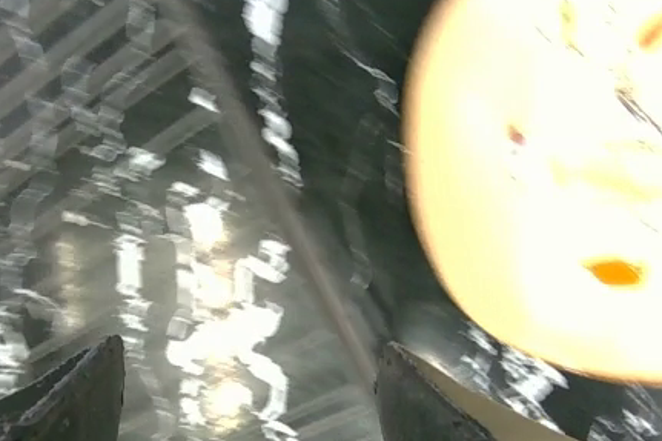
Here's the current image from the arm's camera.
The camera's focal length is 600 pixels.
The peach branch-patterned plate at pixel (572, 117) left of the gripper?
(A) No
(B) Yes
A
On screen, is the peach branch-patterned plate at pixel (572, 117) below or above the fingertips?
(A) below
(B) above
B
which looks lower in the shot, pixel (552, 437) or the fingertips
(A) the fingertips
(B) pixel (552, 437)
B
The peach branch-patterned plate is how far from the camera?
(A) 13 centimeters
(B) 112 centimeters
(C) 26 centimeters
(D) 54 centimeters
C
